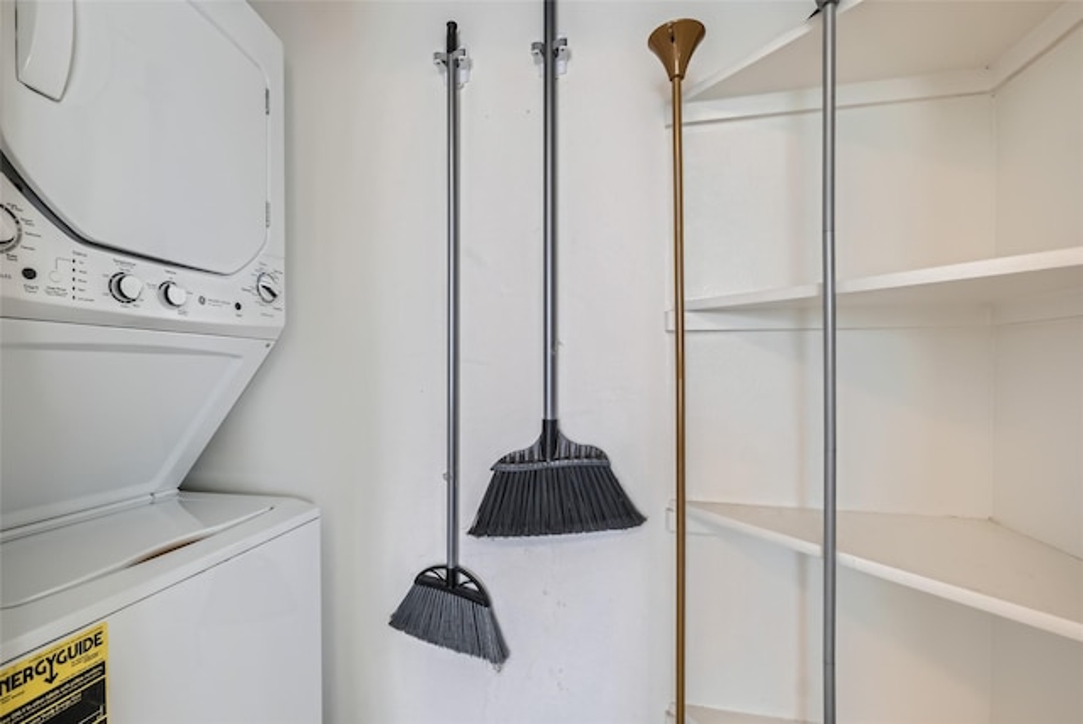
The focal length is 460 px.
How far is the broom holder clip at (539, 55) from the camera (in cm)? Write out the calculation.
Edge pixels: (531, 53), (571, 53)
Physical size ≈ 8.6 cm
Apparent size = 571 - 531 = 40 px
Depth = focal length · physical size / apparent size = 460 · 8.6 / 40 = 98.9 cm
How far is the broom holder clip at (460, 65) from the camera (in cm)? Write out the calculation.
Edge pixels: (460, 47), (460, 88)
Physical size ≈ 8.9 cm
Apparent size = 88 - 47 = 41 px
Depth = focal length · physical size / apparent size = 460 · 8.9 / 41 = 99.9 cm
